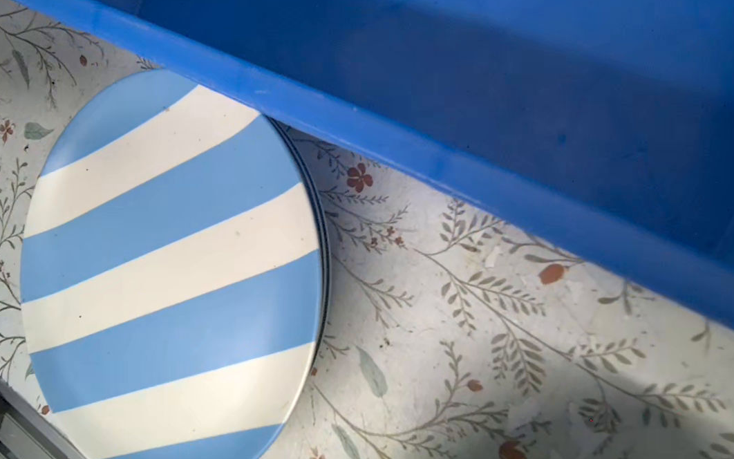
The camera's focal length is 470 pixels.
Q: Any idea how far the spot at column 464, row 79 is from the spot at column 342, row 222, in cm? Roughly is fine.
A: 9 cm
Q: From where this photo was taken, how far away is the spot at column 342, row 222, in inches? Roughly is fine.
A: 10 in
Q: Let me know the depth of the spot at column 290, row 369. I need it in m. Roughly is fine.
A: 0.20 m
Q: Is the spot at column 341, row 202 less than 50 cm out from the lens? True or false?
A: true
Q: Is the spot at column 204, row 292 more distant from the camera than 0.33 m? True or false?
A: false
